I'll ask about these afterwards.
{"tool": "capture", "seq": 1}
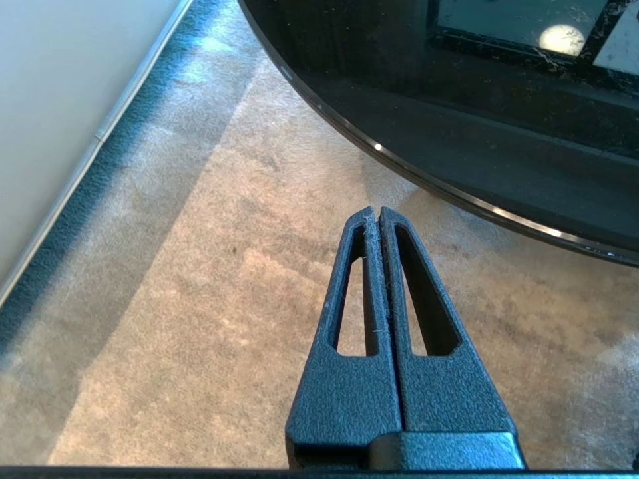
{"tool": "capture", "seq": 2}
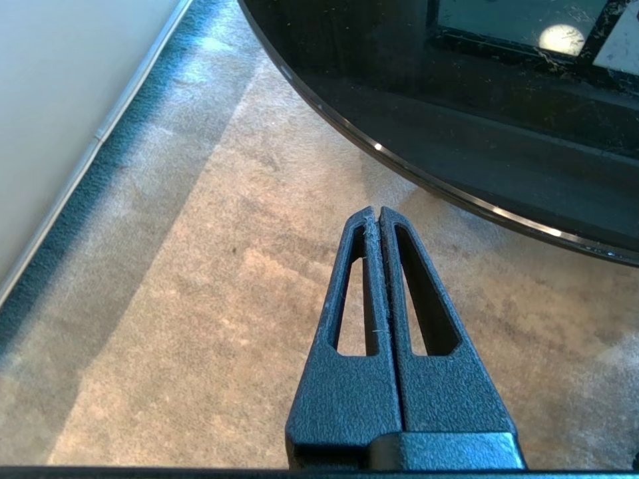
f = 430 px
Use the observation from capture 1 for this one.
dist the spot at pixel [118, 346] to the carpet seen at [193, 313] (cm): 14.3
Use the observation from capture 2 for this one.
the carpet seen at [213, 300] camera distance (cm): 75.1
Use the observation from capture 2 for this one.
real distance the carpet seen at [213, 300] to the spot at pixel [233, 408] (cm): 18.6
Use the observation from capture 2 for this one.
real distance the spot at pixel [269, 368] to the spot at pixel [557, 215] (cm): 53.5
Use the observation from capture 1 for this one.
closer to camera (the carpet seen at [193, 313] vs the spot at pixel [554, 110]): spot at pixel [554, 110]
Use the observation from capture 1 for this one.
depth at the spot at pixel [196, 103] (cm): 90.9
